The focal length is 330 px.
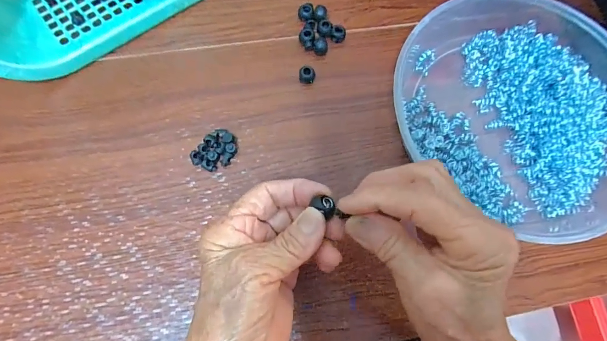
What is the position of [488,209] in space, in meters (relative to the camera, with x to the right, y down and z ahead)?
(0.157, 0.033, 0.281)

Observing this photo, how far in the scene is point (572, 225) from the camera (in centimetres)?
28.0

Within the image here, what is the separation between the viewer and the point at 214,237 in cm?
19.7

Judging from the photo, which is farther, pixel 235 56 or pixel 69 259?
pixel 235 56

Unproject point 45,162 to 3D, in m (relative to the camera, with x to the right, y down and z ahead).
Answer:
(-0.221, -0.006, 0.284)

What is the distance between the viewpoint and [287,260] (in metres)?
0.19

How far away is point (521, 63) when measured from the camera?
1.050 ft

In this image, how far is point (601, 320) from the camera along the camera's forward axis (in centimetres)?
66.5

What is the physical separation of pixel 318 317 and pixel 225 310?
0.12 metres

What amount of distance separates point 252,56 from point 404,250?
242mm

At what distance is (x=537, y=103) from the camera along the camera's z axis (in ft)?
0.99

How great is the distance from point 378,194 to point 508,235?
0.06 meters

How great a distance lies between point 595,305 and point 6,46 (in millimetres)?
998

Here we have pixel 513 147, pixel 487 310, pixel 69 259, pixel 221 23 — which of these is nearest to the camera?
pixel 487 310

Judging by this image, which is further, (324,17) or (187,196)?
(324,17)

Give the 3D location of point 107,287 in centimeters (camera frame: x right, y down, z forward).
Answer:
(-15.4, 9.1, 26.0)

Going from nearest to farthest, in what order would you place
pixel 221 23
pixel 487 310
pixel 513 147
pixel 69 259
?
pixel 487 310
pixel 69 259
pixel 513 147
pixel 221 23

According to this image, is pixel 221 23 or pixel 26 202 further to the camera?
pixel 221 23

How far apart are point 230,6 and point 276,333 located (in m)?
0.31

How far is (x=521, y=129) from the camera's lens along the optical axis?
1.007 ft

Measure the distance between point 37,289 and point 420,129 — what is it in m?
0.34

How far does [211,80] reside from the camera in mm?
326

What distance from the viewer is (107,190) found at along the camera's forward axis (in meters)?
0.28
